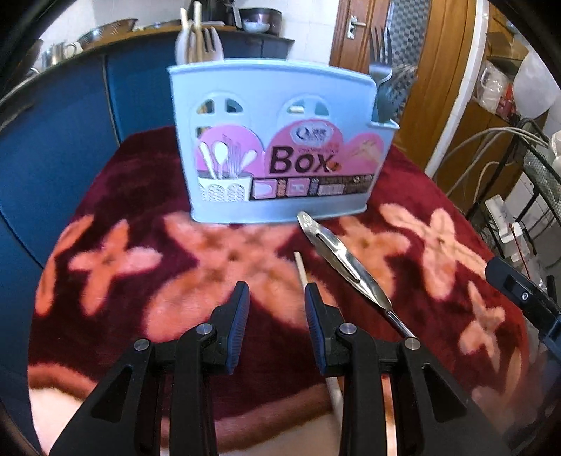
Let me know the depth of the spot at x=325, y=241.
From where the picture was taken, the spot at x=325, y=241 is about 17.9 cm away.
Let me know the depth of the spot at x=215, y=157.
From where the picture was taken, the spot at x=215, y=157 is about 14.6 cm away.
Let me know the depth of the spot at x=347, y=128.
From where the picture was taken, the spot at x=347, y=128 is about 14.5 cm away.
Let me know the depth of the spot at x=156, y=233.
From where the picture was taken, the spot at x=156, y=233 is about 17.7 cm away.
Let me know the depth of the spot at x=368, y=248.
From where the picture was taken, the spot at x=368, y=248 is about 18.7 cm away.
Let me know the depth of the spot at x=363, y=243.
From where the picture was taken, the spot at x=363, y=243 is about 19.0 cm away.
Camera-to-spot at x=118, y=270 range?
Relative to the camera, the spot at x=118, y=270 sits at a depth of 14.3 cm.
